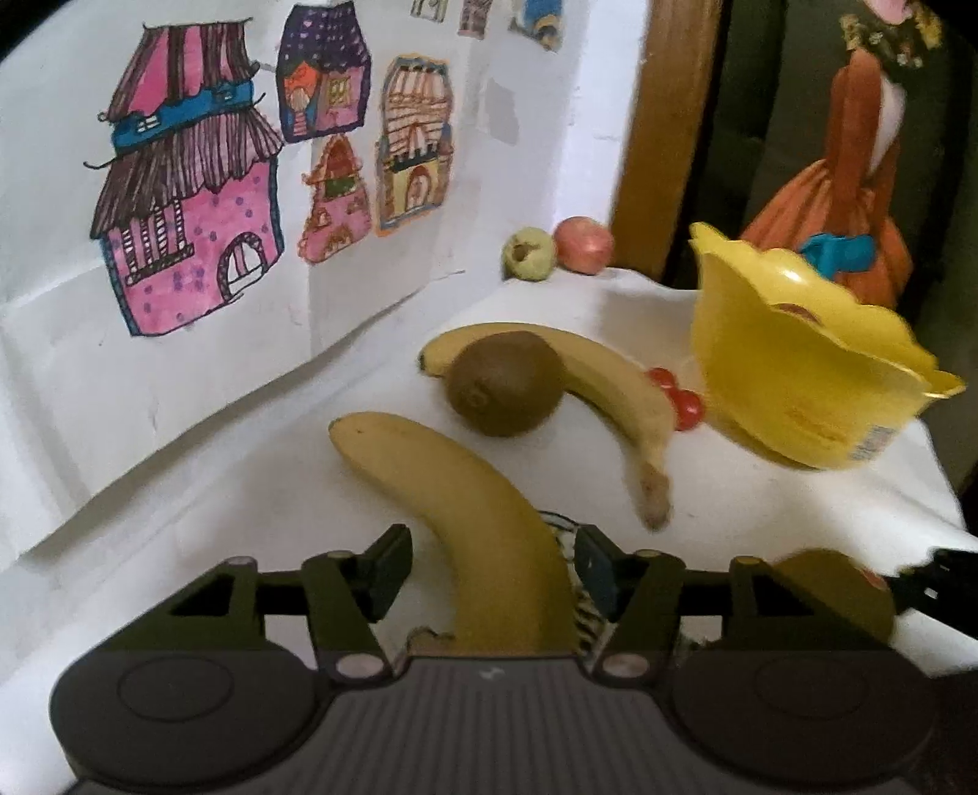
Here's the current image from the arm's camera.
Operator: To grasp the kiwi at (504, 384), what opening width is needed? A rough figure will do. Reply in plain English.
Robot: In reality, the kiwi at (504, 384) is 6 cm wide.
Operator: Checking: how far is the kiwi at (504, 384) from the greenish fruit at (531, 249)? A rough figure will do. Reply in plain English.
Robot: A string stretched from the kiwi at (504, 384) to the greenish fruit at (531, 249) would measure 24 cm.
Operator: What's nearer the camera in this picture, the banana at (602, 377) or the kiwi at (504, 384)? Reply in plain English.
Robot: In the depth comparison of the banana at (602, 377) and the kiwi at (504, 384), the closer one is the kiwi.
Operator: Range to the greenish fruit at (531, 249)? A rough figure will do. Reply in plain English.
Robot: The camera sees the greenish fruit at (531, 249) at a depth of 40 cm.
